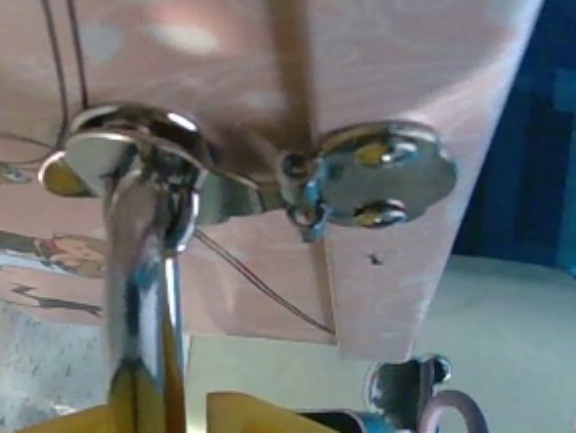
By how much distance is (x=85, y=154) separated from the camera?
0.069 meters

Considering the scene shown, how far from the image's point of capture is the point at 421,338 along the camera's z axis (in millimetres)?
427

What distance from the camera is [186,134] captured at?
0.233ft

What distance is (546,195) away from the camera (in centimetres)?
65.6

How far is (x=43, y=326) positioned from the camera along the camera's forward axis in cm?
23.9

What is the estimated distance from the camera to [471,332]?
42.3 centimetres

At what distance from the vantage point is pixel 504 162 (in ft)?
2.170

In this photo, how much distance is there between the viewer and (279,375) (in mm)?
436

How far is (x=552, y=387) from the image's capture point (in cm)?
41.7
